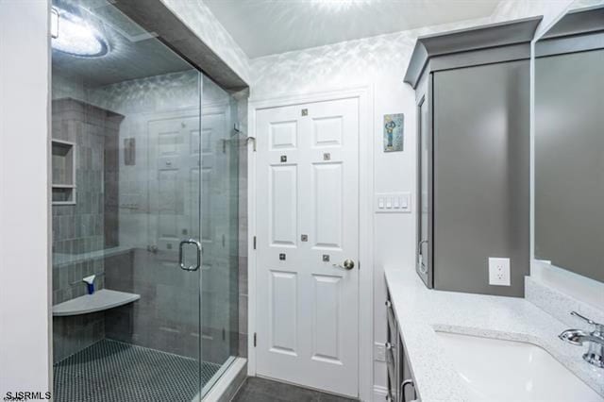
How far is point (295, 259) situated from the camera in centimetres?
191

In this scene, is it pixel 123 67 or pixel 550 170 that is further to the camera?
pixel 123 67

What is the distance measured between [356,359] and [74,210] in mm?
2078

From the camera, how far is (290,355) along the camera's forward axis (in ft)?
6.25

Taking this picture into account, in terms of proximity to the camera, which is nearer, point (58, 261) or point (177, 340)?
point (58, 261)

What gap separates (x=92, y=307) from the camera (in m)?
1.72

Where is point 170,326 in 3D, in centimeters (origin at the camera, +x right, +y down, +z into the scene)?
(-99, 94, 185)

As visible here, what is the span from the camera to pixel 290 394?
5.83 ft

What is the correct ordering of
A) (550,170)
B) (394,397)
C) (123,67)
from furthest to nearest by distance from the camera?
1. (123,67)
2. (394,397)
3. (550,170)

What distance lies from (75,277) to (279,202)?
139 cm

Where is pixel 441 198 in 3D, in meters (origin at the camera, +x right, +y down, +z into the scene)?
(0.74, -0.01, 1.31)

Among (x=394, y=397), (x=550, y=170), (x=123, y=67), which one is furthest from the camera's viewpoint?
(x=123, y=67)

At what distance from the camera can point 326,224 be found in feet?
6.04

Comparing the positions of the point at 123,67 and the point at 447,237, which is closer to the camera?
the point at 447,237

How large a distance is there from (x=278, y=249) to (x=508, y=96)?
1676 millimetres

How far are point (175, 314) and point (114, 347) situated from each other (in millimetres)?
466

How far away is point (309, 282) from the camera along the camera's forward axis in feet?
6.17

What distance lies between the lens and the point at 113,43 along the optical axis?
143 centimetres

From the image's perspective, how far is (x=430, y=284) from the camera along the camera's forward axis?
131cm

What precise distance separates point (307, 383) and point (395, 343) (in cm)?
106

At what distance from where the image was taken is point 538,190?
3.71 ft

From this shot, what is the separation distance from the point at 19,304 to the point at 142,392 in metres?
1.29

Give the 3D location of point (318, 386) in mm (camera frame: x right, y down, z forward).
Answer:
(122, 1372, 1819)
